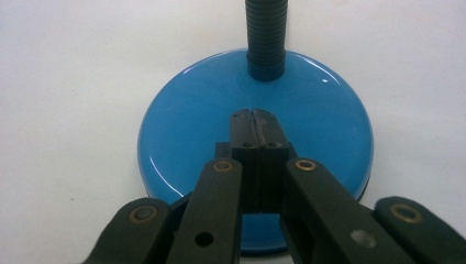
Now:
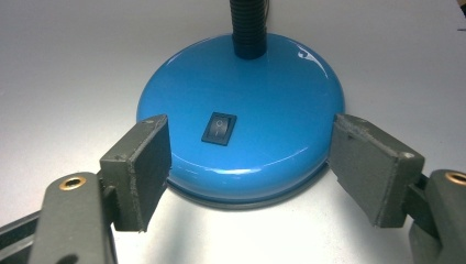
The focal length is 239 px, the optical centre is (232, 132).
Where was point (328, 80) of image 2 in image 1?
[355, 111]
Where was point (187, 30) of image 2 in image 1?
[196, 40]
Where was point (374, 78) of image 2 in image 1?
[404, 105]
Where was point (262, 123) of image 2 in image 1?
hidden
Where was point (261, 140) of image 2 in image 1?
hidden
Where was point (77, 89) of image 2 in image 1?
[75, 104]
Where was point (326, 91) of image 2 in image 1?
[354, 125]
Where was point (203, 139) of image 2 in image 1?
hidden
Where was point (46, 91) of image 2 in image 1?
[43, 105]
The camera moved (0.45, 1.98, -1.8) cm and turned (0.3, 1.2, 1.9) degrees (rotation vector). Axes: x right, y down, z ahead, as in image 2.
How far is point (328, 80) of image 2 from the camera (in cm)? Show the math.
Match in image 1: (355, 111)
Lens distortion: small
Without the rotation = (355, 111) rotated by (-0.3, -1.2, -1.9) degrees = (348, 109)
Disparity in y = 109 - 80 = 29 px
Pixels from centre = 109 - 132 = -23 px
Depth = (focal length × move down - pixels from centre × move ahead) / disparity = (239 × 1.98 - (-23) × (-1.8)) / 29 = (473.22 - 41.4) / 29 = 431.82 / 29 = 14.9 cm
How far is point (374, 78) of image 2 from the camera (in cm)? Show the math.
Match in image 1: (404, 105)
Lens distortion: small
Without the rotation = (404, 105) rotated by (-0.3, -1.2, -1.9) degrees = (395, 101)
Disparity in y = 101 - 78 = 23 px
Pixels from centre = 101 - 132 = -31 px
Depth = (focal length × move down - pixels from centre × move ahead) / disparity = (239 × 1.98 - (-31) × (-1.8)) / 23 = (473.22 - 55.8) / 23 = 417.42 / 23 = 18.1 cm
